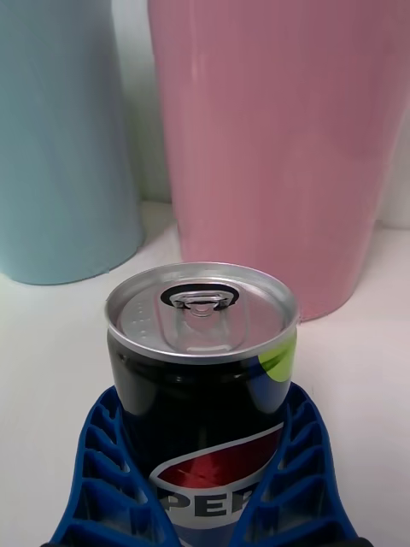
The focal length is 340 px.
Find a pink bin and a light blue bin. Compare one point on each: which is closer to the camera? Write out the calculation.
Pink bin: pixel (288, 141), depth ~ 16.6 cm
Light blue bin: pixel (67, 191), depth ~ 25.6 cm
Compare the depths: 16.6 < 25.6
Closer to the camera: pink bin
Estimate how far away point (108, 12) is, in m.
0.24
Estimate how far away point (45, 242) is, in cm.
27.2
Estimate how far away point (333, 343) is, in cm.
22.4
